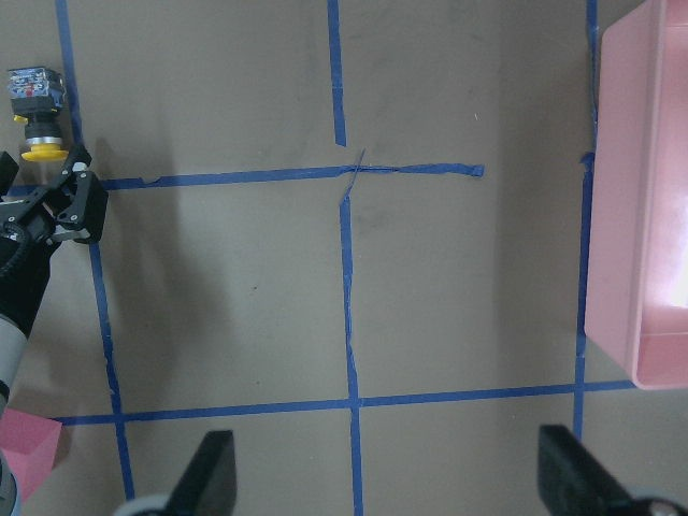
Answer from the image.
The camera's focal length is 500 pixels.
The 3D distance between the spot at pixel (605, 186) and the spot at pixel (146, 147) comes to 42.4 cm.
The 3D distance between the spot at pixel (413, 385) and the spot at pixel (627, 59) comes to 35.3 cm.
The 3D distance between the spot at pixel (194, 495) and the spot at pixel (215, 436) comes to 2.9 cm.
